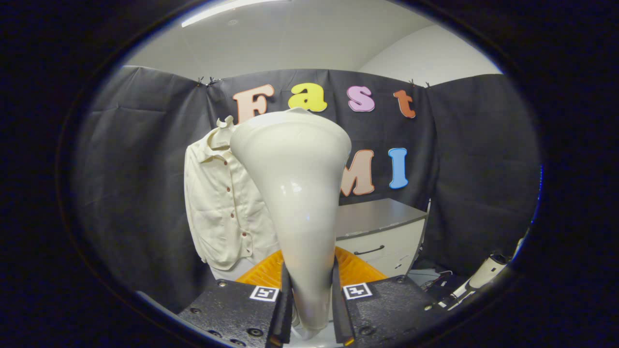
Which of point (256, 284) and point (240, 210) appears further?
point (240, 210)

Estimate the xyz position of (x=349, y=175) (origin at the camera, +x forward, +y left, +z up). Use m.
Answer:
(0.877, -0.204, 0.013)

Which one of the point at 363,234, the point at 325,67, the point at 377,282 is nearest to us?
the point at 377,282

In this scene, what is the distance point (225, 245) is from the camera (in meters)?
0.442

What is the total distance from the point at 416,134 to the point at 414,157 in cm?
19.2

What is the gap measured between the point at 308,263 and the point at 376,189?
90.1cm

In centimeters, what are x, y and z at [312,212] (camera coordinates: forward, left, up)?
(9.4, 0.1, -2.5)

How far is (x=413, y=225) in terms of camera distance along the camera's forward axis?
434 millimetres

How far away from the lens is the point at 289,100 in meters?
0.813

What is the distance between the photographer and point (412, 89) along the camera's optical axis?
84.9 cm

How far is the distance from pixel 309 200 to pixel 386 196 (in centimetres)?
95.1

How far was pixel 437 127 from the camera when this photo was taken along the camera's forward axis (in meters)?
0.833

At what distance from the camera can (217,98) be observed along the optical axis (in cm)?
76.1

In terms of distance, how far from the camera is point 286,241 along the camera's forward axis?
0.096 m

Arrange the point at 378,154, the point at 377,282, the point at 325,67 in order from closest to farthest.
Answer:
the point at 377,282
the point at 378,154
the point at 325,67

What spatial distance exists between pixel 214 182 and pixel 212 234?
220mm

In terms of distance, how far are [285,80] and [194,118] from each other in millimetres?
633

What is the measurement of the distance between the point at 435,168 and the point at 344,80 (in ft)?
3.148

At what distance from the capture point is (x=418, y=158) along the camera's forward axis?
884mm

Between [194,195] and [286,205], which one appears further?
[194,195]

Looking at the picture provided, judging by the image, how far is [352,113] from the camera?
84.9 centimetres

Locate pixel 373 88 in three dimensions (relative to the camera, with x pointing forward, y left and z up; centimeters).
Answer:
(84.3, -40.9, 70.7)

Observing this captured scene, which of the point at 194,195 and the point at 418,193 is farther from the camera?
the point at 418,193
